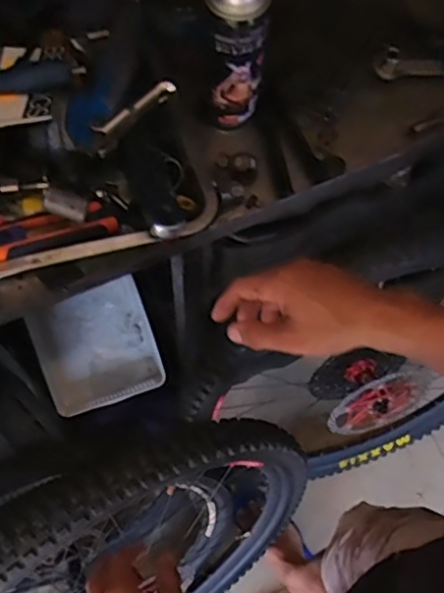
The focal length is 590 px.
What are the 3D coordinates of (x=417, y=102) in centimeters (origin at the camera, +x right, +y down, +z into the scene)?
(22.4, -22.0, 71.7)

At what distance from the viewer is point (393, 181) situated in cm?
75.3

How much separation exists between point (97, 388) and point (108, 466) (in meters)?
0.608

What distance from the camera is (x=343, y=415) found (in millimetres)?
1071

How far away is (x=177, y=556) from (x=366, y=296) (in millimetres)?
851

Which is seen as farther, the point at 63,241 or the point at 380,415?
the point at 380,415

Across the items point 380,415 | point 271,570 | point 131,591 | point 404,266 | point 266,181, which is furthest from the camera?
point 271,570

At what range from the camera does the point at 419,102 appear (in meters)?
0.718

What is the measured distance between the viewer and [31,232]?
51.7cm

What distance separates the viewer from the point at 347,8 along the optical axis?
0.760 m

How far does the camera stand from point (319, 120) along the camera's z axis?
2.329ft

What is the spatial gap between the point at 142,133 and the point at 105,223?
0.298ft

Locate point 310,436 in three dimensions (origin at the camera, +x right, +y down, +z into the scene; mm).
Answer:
(211, 333, 1393)

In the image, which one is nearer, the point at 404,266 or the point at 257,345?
the point at 257,345

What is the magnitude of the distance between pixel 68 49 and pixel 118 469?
473mm

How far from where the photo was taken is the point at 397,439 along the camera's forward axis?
1348 mm

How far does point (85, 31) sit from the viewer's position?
2.040 feet

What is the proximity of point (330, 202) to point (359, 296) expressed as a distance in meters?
0.273

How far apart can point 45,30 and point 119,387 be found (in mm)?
849

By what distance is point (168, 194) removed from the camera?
544 millimetres

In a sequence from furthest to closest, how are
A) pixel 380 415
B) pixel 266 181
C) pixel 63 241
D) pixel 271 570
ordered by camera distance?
pixel 271 570 > pixel 380 415 > pixel 266 181 > pixel 63 241

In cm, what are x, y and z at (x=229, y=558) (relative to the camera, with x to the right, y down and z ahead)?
(1.6, 54.3, 118.1)

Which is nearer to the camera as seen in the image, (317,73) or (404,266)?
(317,73)
